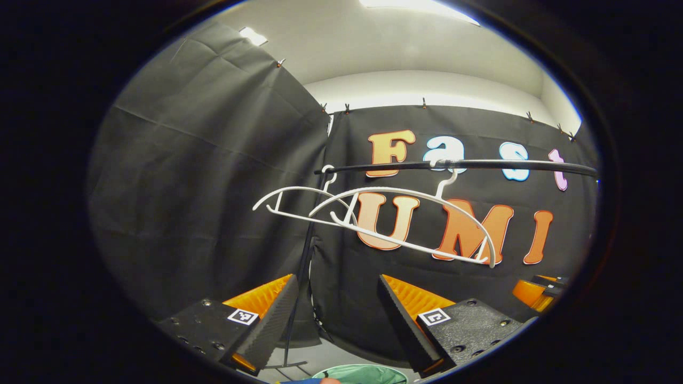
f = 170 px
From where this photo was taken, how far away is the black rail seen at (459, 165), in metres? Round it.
About 0.24 m.

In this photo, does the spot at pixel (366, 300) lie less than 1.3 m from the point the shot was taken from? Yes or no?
Yes.

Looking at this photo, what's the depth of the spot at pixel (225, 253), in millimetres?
About 522 mm.

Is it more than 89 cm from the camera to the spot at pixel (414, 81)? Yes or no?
Yes.

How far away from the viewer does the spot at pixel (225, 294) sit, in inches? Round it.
About 19 in.

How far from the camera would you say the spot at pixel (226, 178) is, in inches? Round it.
About 21 in.

